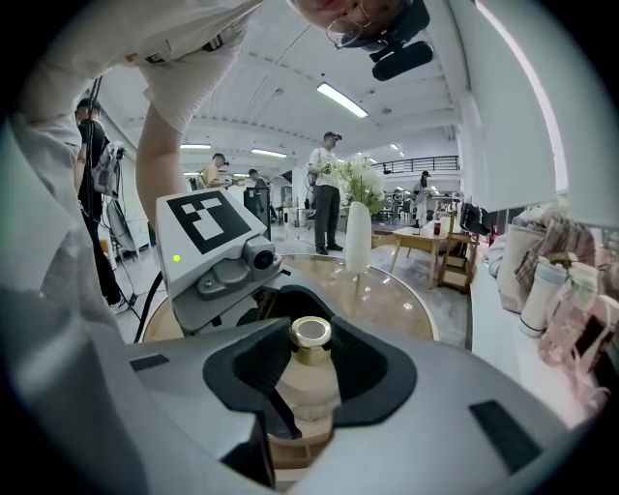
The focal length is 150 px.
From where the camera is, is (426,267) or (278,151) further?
(278,151)

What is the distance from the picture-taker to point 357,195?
398mm

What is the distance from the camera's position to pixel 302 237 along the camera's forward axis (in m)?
3.674

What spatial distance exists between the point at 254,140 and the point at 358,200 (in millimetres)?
5190

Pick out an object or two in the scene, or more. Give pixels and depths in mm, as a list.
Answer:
- white vase (358, 238): 413 mm

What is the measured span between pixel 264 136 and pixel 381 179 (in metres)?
4.914

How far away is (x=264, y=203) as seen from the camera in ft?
7.833

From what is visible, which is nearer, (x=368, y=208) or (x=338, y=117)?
(x=368, y=208)

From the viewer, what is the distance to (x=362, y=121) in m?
2.916

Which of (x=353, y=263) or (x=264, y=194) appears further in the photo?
(x=264, y=194)

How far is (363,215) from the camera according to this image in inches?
15.71

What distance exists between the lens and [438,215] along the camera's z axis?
8.900ft

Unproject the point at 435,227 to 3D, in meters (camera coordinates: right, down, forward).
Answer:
(1.239, -0.190, 1.194)

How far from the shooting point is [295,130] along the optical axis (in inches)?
136.83

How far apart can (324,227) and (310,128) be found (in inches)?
127.29

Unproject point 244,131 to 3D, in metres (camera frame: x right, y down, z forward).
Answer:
(-1.748, -2.990, 3.024)

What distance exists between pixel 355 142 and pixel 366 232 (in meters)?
4.798

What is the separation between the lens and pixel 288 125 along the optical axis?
3208 mm
